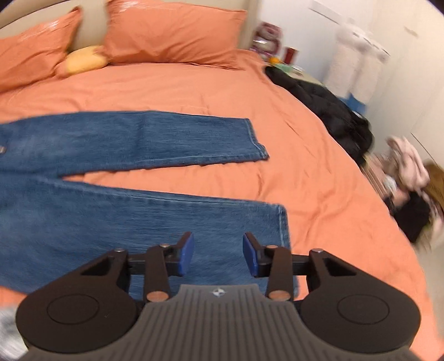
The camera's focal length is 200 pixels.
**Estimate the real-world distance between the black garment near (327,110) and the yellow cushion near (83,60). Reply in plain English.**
Approximately 121.8 centimeters.

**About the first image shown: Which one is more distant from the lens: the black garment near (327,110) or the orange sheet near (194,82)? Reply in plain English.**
The black garment is further.

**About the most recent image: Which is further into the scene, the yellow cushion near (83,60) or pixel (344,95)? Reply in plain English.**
Pixel (344,95), it's more distant.

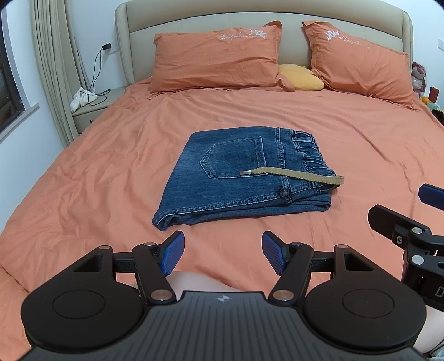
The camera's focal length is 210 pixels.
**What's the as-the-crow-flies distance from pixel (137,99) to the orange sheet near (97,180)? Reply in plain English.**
Around 60.9 centimeters, point to point.

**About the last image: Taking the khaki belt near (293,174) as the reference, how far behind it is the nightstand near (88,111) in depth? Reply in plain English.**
Around 67.0 centimeters deeper.

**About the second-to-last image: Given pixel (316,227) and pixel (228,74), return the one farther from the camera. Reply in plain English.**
The farther one is pixel (228,74).

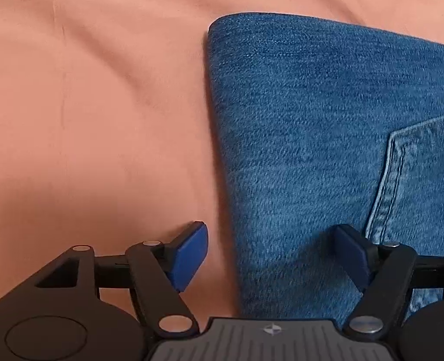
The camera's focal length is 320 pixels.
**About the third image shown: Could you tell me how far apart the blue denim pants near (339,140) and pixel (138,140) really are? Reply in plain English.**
9.6 centimeters

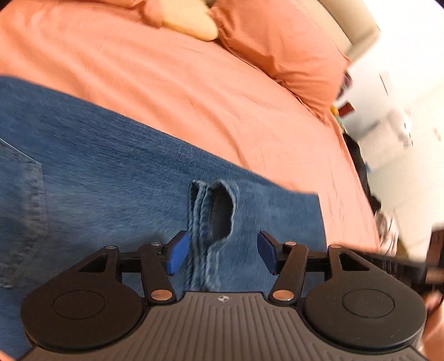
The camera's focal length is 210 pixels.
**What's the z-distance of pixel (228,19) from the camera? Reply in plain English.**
Roughly 53.4 centimeters from the viewpoint.

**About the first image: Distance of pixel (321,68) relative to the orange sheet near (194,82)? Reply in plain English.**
Roughly 146.7 centimeters in a straight line.

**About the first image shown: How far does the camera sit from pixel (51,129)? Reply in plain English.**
Maybe 37.4 centimeters.

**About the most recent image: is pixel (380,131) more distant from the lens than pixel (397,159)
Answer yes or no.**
No

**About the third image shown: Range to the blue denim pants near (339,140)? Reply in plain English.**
Approximately 14.7 centimeters.

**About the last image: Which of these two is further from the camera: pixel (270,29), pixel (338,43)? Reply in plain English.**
It would be pixel (338,43).

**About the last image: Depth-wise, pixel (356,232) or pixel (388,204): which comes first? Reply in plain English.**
Should be pixel (356,232).

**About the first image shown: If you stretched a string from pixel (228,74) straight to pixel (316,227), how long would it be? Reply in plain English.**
My estimate is 70.4 centimeters.

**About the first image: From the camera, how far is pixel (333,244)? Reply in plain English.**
33.4 centimeters from the camera.

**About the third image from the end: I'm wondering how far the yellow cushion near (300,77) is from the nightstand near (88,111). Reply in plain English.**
Close to 122.6 centimeters.

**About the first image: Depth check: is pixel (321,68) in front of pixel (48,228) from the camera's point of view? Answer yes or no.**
No

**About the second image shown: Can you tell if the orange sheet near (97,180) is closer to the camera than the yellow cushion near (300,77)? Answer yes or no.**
Yes

